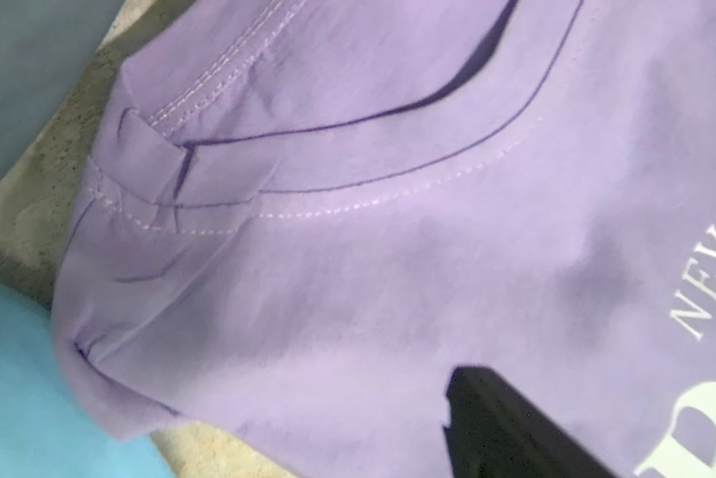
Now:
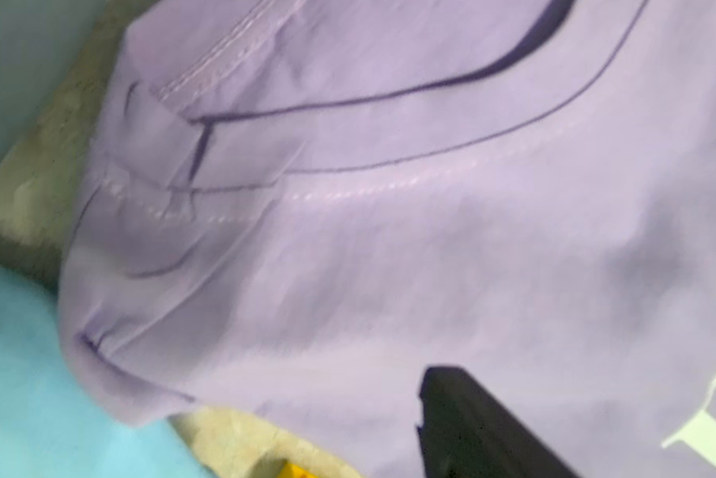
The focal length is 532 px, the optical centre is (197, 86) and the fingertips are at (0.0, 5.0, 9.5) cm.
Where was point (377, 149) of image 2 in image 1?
[340, 171]
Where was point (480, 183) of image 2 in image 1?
[436, 204]
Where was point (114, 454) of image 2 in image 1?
[100, 470]
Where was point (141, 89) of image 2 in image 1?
[132, 114]
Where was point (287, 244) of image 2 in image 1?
[263, 258]
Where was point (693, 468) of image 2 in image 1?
out of view
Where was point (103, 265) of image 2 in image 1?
[95, 271]
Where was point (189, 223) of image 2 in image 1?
[173, 235]
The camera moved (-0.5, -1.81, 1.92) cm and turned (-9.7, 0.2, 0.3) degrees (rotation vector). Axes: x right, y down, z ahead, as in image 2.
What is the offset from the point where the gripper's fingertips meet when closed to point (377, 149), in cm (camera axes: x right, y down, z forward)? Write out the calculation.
Same point in image 1: (340, 171)
Lens distortion: small
Corrected for the turn = (340, 171) rotated by (9.7, -0.2, -0.3) degrees = (336, 79)
Shift in y = 79 − 149 = -70 px
Pixels from centre = 79 − 86 = -7 px
Depth = (focal length × move down − pixels from centre × move ahead) / shift = (532 × (-1.81) − (-7) × 1.92) / (-70) = (-962.92 − (-13.44)) / (-70) = -949.48 / (-70) = 13.6 cm
Right of the camera = (x − centre x) × depth / focal length = (377 − 197) × 13.6 / 532 = 4.6 cm
Down from the camera = (y − centre y) × depth / focal length = (149 − 86) × 13.6 / 532 = 1.6 cm
Offset = (right, down, depth) − fingertips = (4.6, 1.6, 13.6) − (0.0, 5.0, 9.5) = (4.6, -3.4, 4.1) cm
Between the fingers? no
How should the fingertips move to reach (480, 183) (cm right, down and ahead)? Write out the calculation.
Same point in image 1: (436, 204)
Lens distortion: small
Corrected for the turn = (436, 204) rotated by (9.7, -0.2, -0.3) degrees = (429, 111)
Shift in y = 111 − 183 = -72 px
Pixels from centre = 111 − 86 = 25 px
Depth = (focal length × move down − pixels from centre × move ahead) / shift = (532 × (-1.81) − 25 × 1.92) / (-72) = (-962.92 − 48) / (-72) = -1010.92 / (-72) = 14.0 cm
Right of the camera ≈ 7.5 cm
Down from the camera ≈ 2.4 cm
Offset = (right, down, depth) − fingertips = (7.5, 2.4, 14.0) − (0.0, 5.0, 9.5) = (7.5, -2.6, 4.5) cm
Between the fingers? no
